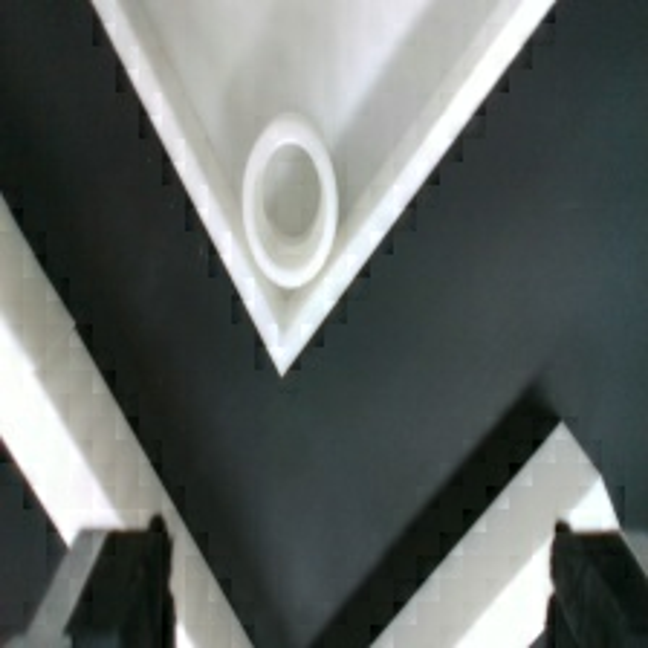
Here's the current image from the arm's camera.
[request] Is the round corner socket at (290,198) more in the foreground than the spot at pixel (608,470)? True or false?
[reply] True.
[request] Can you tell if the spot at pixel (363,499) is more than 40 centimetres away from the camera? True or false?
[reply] False.
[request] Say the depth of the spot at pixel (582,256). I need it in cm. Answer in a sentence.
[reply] Seen from the camera, the spot at pixel (582,256) lies at a depth of 18.8 centimetres.
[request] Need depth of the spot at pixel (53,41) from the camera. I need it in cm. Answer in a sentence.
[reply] The distance from the camera to the spot at pixel (53,41) is 16.6 centimetres.
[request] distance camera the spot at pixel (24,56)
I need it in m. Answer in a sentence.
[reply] The spot at pixel (24,56) has a depth from the camera of 0.166 metres.
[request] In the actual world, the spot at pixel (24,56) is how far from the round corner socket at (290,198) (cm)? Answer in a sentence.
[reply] The straight-line distance between the spot at pixel (24,56) and the round corner socket at (290,198) is 10.1 centimetres.
